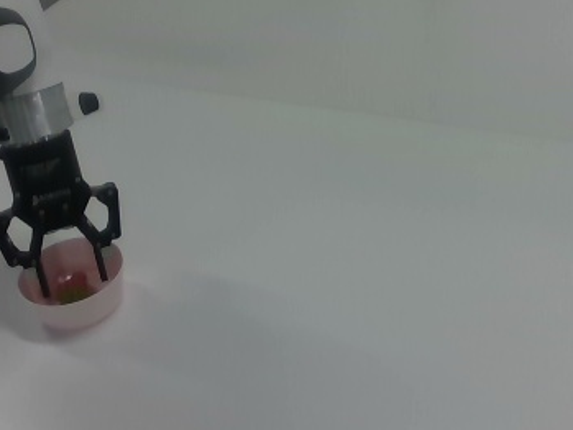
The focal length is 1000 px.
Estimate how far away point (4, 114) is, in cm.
101.2
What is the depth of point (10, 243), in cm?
106.5
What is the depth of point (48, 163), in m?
1.035
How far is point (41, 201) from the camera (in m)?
1.066
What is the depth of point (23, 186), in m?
1.039
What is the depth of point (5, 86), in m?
0.951
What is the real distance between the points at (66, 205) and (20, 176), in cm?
6.0
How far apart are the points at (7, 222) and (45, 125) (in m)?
0.123
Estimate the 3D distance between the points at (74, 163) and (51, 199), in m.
0.046
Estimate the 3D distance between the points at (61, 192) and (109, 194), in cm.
5.0
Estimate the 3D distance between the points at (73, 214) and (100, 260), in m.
0.062
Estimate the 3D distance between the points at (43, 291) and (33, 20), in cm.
29.4
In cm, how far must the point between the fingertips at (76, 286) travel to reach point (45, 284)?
3.6
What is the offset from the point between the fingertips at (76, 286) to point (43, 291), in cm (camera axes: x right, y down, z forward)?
-3.2, 0.3, -1.8
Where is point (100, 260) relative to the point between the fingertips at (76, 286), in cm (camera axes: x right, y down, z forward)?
2.9, -3.0, -1.0
